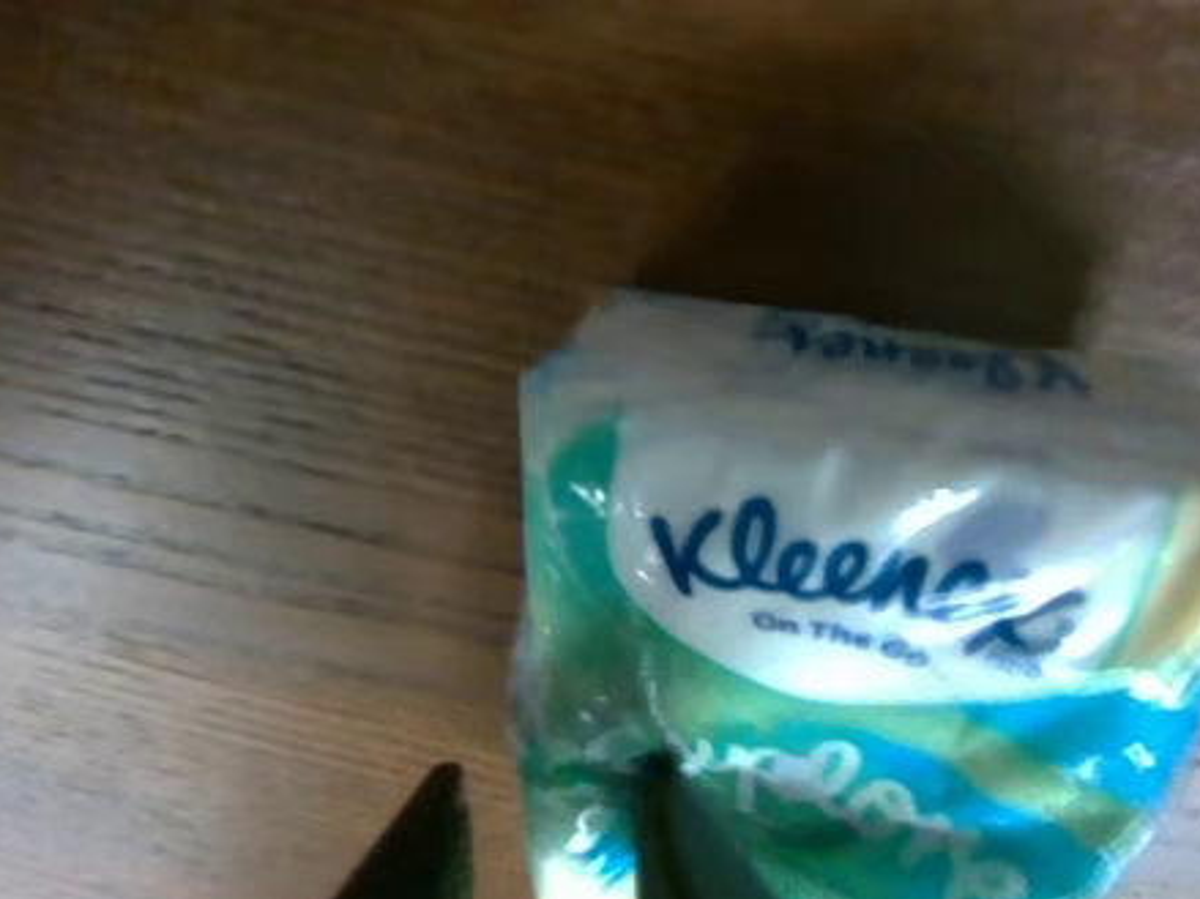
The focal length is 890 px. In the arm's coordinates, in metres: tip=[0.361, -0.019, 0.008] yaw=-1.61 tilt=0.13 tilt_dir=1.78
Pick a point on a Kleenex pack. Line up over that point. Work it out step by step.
Kleenex pack: at (908, 550)
Going straight down, the gripper lands at: (554, 807)
Offset right in the picture ≈ 0.027 m
Offset up in the picture ≈ 0.039 m
Picture right, in the arm's axes = (cos(yaw), sin(yaw)) = (cos(-1.61), sin(-1.61)) = (-0.039, -0.999)
Picture up, in the arm's axes = (-sin(yaw), cos(yaw)) = (0.999, -0.039)
Move = offset right · picture right + offset up · picture up = 0.027 · (-0.039, -0.999) + 0.039 · (0.999, -0.039) = (0.038, -0.028) m
Target = tip + move = (0.361, -0.019) + (0.038, -0.028) = (0.399, -0.047) m
Distance to move = √(0.038² + (-0.028)²) = 0.047 m
Lined up to begin with (within 0.02 m)? 0.047 ≥ 0.02, so no
